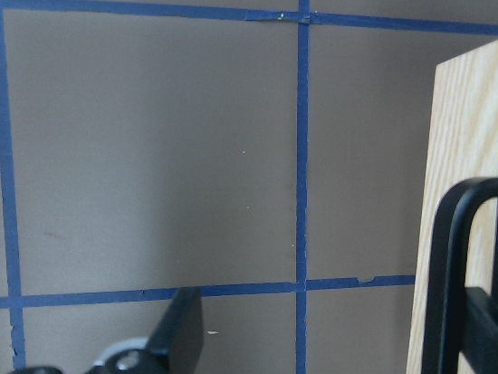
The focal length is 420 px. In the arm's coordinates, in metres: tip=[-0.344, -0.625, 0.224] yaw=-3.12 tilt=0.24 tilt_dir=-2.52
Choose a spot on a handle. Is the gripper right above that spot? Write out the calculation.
Handle: at (453, 279)
Going straight down, the gripper lands at: (266, 223)
Error right in the picture ≈ 0.034 m
Error up in the picture ≈ 0.013 m, ignoring height (the point only appears below the landing spot because of the viewpoint)
Picture right, in the arm's axes = (cos(yaw), sin(yaw)) = (cos(-3.12), sin(-3.12)) = (-1.000, -0.022)
Picture up, in the arm's axes = (-sin(yaw), cos(yaw)) = (0.022, -1.000)
Move = error right * picture right + error up * picture up = 0.034 * (-1.000, -0.022) + 0.013 * (0.022, -1.000) = (-0.034, -0.014) m
New position = tip + move = (-0.344, -0.625) + (-0.034, -0.014) = (-0.378, -0.639) m
Distance to move = sqrt((-0.034)^2 + (-0.014)^2) = 0.037 m
Lined up (within 0.02 m)? 0.037 >= 0.02, so no
